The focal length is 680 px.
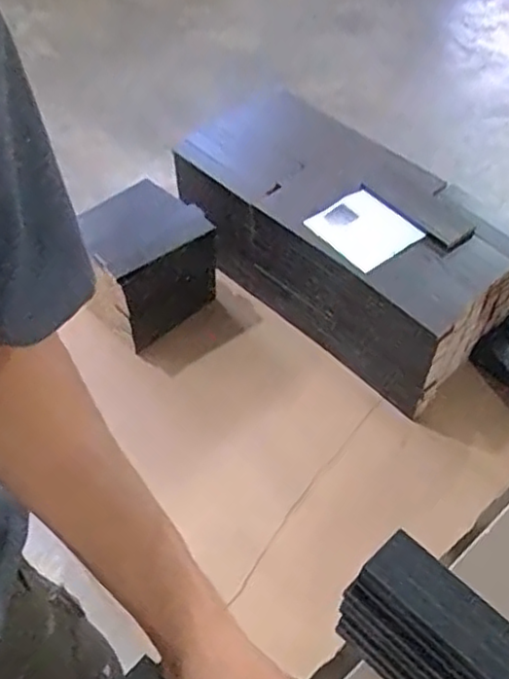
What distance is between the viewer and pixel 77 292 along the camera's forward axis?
0.45m

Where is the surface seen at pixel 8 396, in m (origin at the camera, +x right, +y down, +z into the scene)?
(-0.159, 0.037, 0.452)

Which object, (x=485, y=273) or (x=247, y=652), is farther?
(x=485, y=273)

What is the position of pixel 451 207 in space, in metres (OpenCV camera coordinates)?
(0.495, -0.330, 1.733)

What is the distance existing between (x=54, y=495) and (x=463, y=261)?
133.1cm

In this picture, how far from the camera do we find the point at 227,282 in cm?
191.9

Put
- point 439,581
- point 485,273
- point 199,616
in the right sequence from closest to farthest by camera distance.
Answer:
point 199,616 → point 439,581 → point 485,273

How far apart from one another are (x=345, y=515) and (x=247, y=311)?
2.029ft

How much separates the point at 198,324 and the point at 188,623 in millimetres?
1398

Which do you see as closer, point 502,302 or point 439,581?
point 439,581

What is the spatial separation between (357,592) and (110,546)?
0.845ft

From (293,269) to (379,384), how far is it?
14.14 inches

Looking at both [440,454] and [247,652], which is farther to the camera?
[440,454]

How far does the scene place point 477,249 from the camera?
5.282 ft

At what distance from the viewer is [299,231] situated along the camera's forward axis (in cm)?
170.7

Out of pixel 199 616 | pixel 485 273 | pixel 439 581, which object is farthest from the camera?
pixel 485 273

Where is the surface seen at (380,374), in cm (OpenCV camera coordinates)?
(31.7, 8.7, 171.1)

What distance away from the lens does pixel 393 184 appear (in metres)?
1.81

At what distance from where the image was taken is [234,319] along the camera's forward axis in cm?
184.8

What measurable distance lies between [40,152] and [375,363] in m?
1.38

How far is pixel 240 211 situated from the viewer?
1.73m

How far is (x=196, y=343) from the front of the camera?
5.777 ft

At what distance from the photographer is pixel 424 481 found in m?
1.69
